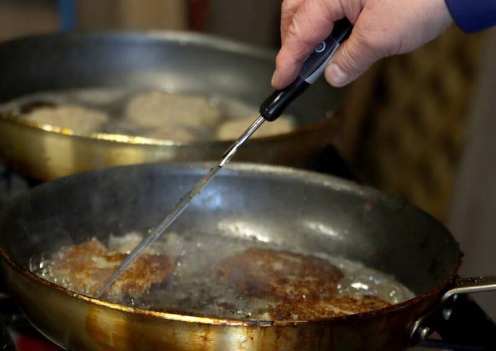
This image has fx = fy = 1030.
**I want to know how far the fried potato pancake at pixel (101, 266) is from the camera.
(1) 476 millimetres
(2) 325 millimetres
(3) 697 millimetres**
3

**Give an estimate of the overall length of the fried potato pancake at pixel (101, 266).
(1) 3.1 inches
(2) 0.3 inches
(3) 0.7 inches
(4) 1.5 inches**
1

